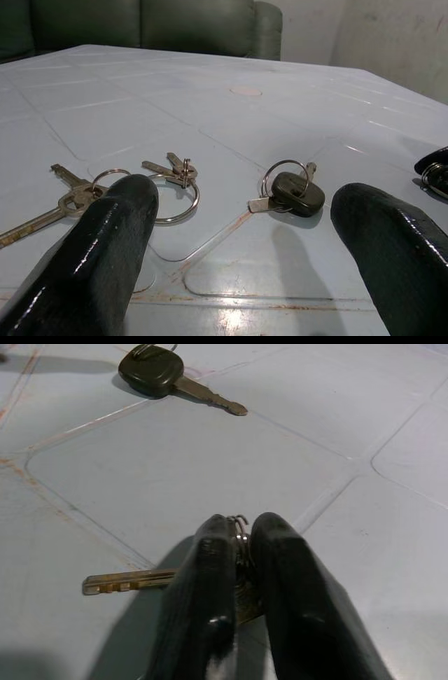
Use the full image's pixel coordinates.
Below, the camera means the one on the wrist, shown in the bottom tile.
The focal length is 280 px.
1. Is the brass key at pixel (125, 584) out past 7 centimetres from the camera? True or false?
True.
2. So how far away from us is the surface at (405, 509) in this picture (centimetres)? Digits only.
13.2
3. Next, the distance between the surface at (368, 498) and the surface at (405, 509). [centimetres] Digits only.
1.8
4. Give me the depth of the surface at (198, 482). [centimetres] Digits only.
13.2
